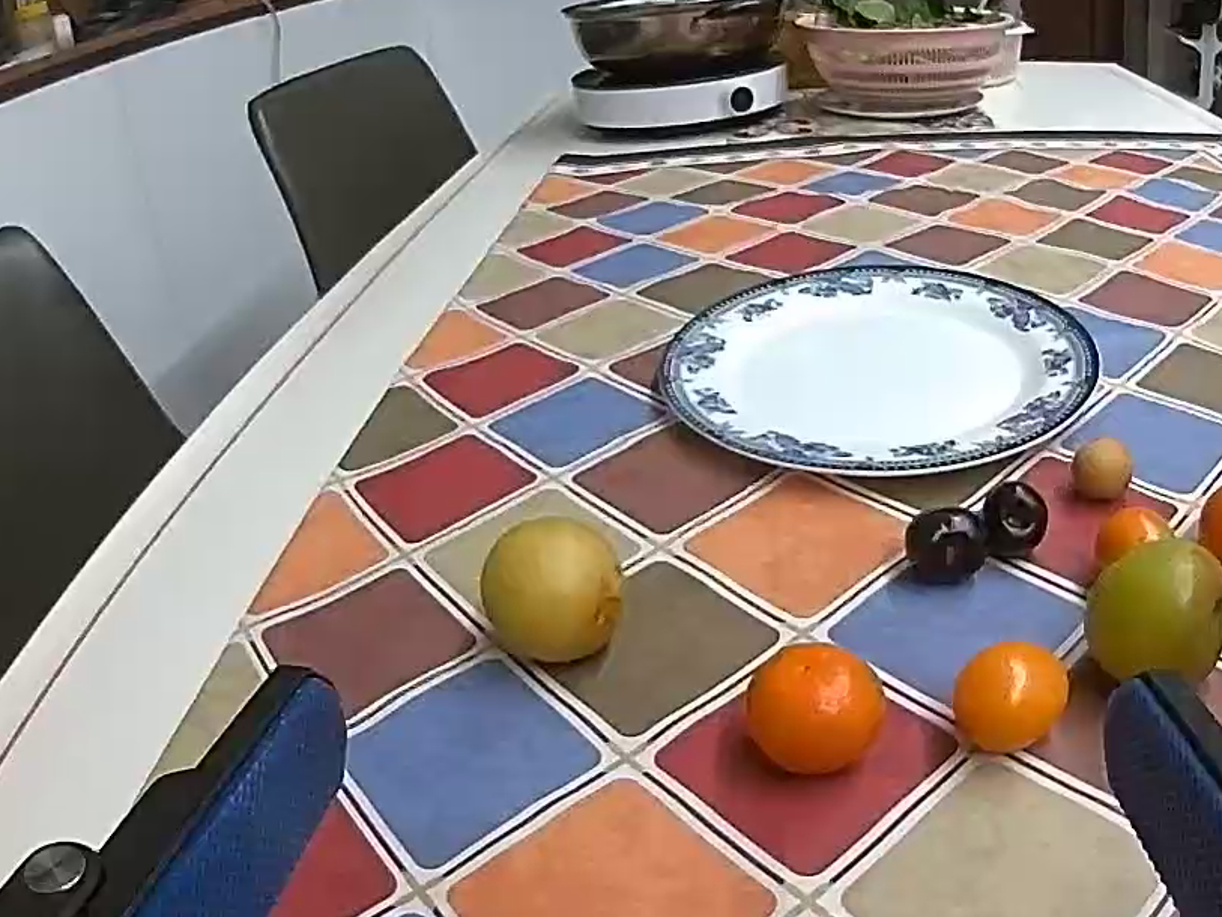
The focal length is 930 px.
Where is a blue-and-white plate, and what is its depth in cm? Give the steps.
Pixel: (872, 372)
Endpoints: (660, 369), (1097, 369)
Size in pixels = 1097 − 660 = 437 px
Physical size ≈ 21.6 cm
Depth = focal length × physical size ÷ size in pixels = 930 × 21.6 ÷ 437 = 46.0 cm
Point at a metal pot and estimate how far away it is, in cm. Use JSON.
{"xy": [680, 32], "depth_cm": 91.4}
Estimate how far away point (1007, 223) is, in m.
0.644
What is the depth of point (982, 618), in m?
0.305
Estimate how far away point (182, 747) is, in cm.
26.9
